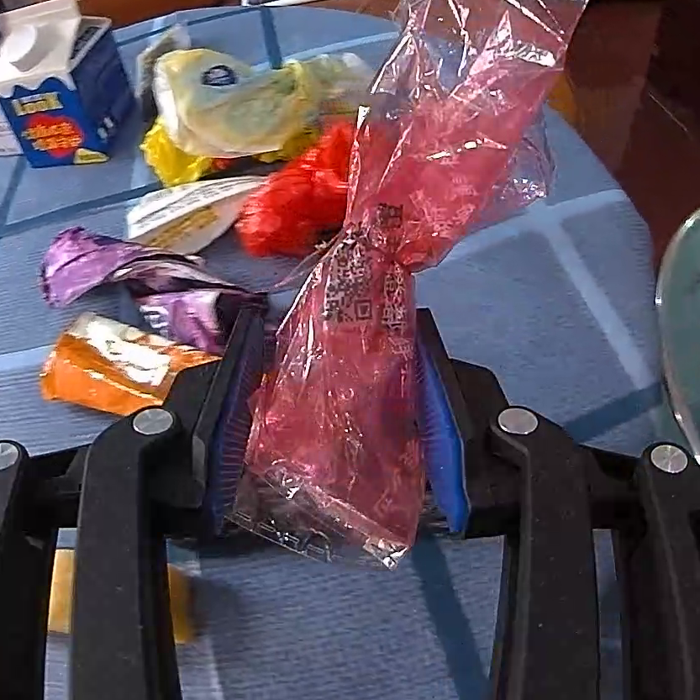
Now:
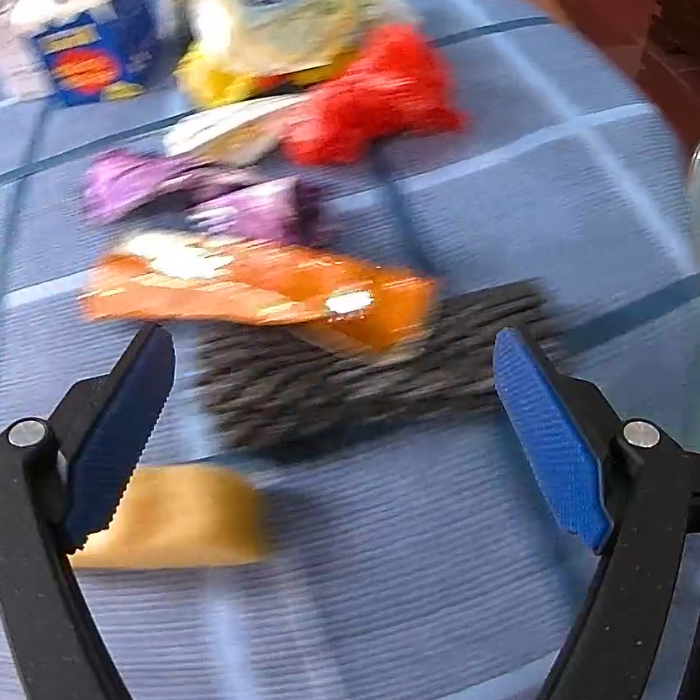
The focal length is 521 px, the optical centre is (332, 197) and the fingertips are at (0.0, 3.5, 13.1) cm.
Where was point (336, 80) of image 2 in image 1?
[288, 169]
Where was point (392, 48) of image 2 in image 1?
[338, 144]
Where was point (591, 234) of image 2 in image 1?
[542, 343]
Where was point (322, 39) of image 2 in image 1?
[279, 120]
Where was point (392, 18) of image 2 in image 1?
[354, 96]
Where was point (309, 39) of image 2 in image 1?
[266, 121]
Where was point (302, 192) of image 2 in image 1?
[227, 305]
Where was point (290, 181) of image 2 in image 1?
[223, 294]
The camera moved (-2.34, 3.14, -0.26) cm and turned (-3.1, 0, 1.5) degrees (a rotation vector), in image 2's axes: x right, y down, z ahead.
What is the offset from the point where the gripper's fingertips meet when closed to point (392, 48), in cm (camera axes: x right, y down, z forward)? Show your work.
In image 1: (338, 144)
Lens distortion: too large to triangulate
Depth by eye ≈ 24.3 cm
Right of the camera ≈ 2.9 cm
Down from the camera ≈ -7.2 cm
Offset = (right, down, depth) - fingertips = (2.9, -7.2, 24.3) - (0.0, 3.5, 13.1) = (2.9, -10.7, 11.2) cm
If I closed now, would that point be between the fingertips? no
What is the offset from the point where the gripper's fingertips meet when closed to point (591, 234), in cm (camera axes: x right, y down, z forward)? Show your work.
In image 1: (542, 343)
Lens distortion: too large to triangulate
Depth by eye ≈ 20.1 cm
Right of the camera ≈ 11.0 cm
Down from the camera ≈ 1.5 cm
Offset = (right, down, depth) - fingertips = (11.0, 1.5, 20.1) - (0.0, 3.5, 13.1) = (11.0, -2.0, 7.0) cm
If I closed now, would that point be between the fingertips? no
